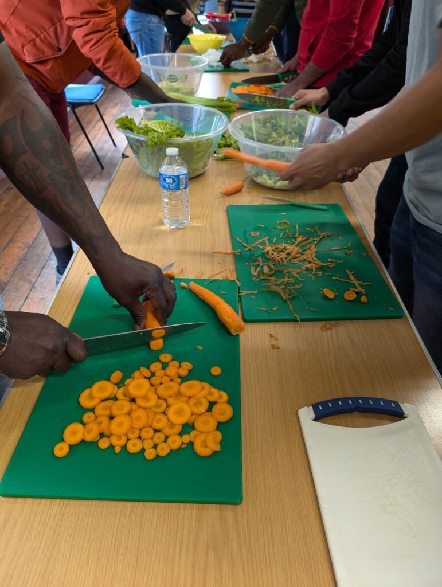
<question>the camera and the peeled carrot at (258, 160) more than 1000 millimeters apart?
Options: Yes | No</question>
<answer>Yes</answer>
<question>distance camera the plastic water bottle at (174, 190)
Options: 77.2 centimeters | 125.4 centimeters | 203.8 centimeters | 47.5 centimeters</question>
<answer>125.4 centimeters</answer>
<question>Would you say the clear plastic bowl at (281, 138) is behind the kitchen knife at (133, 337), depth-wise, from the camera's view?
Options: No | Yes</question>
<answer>Yes</answer>
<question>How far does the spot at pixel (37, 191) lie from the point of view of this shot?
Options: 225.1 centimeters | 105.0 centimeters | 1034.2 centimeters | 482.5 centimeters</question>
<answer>105.0 centimeters</answer>
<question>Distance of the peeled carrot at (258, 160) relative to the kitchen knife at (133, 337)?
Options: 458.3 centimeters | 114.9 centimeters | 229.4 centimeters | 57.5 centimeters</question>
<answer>57.5 centimeters</answer>
